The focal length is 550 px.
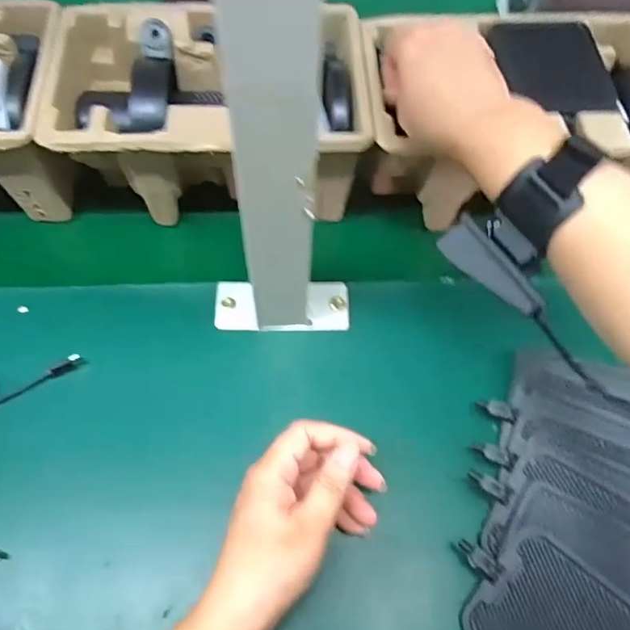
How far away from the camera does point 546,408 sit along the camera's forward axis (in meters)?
0.375

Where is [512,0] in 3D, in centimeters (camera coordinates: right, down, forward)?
(20.6, -32.8, 56.9)

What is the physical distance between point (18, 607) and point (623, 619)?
0.353 m

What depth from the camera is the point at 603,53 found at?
1.409 feet

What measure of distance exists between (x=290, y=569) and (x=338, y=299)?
20.6 cm

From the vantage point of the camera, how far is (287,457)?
309 millimetres

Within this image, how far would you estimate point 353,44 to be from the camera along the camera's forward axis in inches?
16.50

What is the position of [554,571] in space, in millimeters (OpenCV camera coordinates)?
(144, 155, 331)

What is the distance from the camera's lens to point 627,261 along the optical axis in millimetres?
260

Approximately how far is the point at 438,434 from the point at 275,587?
216 mm

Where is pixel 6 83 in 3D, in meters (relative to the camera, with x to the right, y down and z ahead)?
(-0.217, -0.163, 0.385)

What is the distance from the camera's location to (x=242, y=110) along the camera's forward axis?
23.8 cm

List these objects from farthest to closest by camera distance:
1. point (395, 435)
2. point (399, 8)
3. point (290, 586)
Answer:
point (399, 8)
point (395, 435)
point (290, 586)

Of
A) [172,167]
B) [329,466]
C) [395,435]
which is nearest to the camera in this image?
[329,466]

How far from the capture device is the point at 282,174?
268 mm

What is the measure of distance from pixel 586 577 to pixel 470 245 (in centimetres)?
21.1

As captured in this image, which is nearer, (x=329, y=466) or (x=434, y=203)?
(x=329, y=466)

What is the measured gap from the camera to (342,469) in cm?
31.1

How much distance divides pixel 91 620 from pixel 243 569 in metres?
0.123

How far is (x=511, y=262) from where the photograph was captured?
310 millimetres

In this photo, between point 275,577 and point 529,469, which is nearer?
point 275,577

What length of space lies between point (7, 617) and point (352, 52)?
1.443 ft

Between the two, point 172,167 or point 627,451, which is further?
point 172,167
